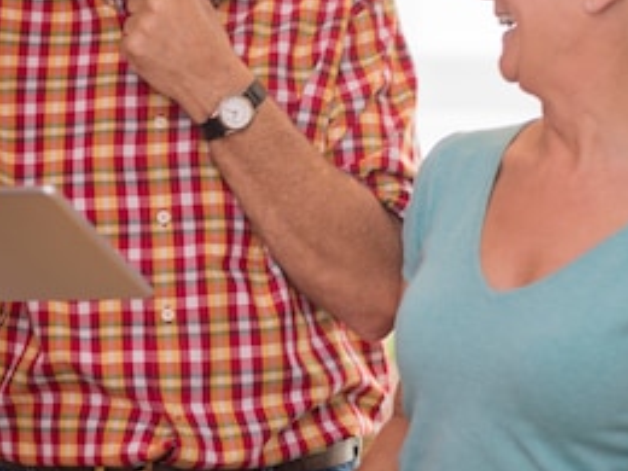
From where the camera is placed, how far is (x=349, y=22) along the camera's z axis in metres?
2.39

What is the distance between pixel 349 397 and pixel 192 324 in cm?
18

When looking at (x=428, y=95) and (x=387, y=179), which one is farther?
(x=428, y=95)

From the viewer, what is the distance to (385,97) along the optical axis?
7.77 ft

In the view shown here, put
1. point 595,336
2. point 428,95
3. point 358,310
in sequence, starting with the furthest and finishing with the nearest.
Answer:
point 428,95
point 358,310
point 595,336

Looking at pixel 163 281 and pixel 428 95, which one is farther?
pixel 428 95

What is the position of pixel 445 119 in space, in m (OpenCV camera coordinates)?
(0.22, -0.19, 4.13)

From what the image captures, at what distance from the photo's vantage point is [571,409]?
1.93m

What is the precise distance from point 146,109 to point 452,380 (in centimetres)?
51

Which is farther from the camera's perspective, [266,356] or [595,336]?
[266,356]

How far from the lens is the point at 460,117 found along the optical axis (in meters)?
4.13

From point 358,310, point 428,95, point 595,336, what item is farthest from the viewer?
point 428,95

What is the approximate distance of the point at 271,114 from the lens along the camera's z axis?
7.31ft

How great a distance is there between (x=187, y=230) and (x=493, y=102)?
1.79 m

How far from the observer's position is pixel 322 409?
7.69ft

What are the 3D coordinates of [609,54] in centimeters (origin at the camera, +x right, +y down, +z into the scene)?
(24, -15, 202)

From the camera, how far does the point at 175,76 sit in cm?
225

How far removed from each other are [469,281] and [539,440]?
0.47 ft

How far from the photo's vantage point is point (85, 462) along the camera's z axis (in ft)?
7.56

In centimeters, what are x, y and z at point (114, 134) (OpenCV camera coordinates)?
(-19, -10, 236)

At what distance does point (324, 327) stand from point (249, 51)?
275 millimetres

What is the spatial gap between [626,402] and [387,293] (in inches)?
15.5

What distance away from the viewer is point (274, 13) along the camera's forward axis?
2391 mm
